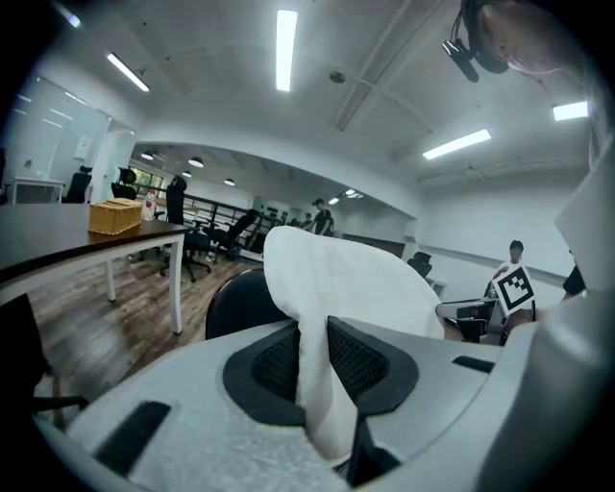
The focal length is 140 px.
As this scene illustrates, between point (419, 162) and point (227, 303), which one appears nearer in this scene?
point (227, 303)

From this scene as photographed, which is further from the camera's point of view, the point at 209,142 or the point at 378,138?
the point at 378,138

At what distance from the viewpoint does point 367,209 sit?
563.3cm

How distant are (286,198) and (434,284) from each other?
4.90 m

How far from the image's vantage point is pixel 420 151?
7.234 feet

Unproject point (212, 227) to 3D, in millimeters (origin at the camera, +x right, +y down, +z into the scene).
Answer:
(-1705, -332, 2226)

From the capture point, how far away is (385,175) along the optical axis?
2998 mm

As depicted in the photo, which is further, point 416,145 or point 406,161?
point 406,161

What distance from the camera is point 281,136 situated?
253.1 centimetres

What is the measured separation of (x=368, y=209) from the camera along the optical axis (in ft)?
18.41

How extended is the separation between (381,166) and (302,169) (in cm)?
186.9

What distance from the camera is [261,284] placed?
1.202ft

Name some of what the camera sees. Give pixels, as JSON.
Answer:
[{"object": "white fabric", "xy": [313, 360]}]

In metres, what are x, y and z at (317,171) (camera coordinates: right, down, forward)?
(0.120, -1.518, 2.752)

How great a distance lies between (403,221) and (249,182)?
5187 mm

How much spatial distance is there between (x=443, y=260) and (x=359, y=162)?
9.568 ft

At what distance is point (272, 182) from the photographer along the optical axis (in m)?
4.71

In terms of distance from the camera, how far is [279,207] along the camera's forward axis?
508.8 cm
